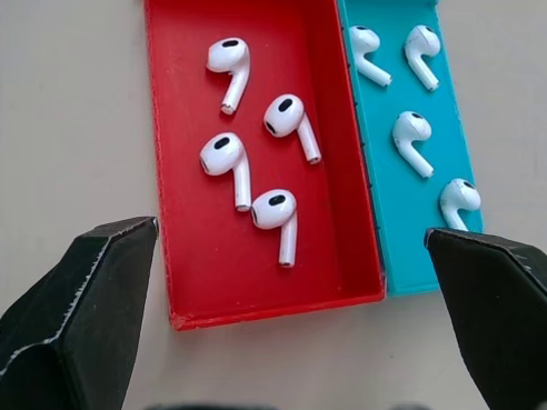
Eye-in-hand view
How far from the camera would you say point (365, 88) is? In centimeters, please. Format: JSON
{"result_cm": 20.6}

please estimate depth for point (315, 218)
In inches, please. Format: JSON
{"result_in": 7.2}

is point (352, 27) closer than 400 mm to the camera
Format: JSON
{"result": true}

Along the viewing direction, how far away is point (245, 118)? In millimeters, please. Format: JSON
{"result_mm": 186}

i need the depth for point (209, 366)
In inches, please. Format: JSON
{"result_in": 6.4}

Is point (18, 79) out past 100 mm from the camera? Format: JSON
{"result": true}

